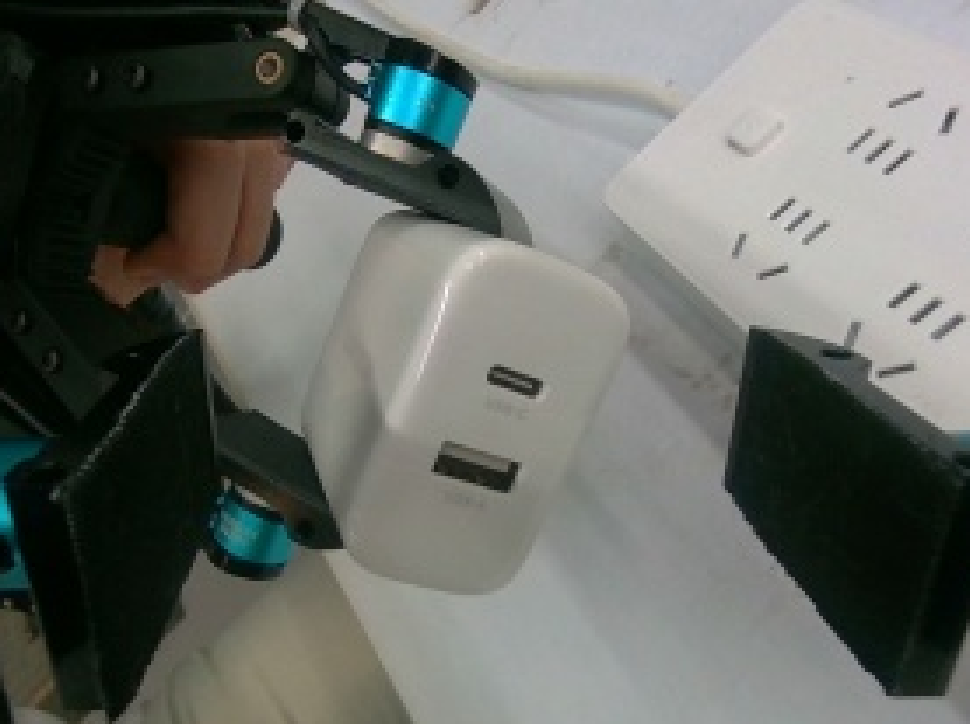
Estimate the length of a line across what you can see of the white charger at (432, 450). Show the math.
True span ≈ 4.9 cm
Edges: (385, 571), (514, 242)
Span in pixels = √((514 − 385)² + (571 − 242)²) = 353 px
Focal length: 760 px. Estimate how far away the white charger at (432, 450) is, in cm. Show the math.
Distance from the camera = focal length × true span ÷ span in pixels = 760 × 4.9 ÷ 353 = 10.5 cm
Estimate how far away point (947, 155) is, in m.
0.185
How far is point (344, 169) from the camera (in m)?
0.122
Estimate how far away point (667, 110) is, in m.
0.268
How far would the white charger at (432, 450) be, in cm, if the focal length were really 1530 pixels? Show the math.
Distance from the camera = focal length × true span ÷ span in pixels = 1530 × 4.9 ÷ 353 = 21.2 cm
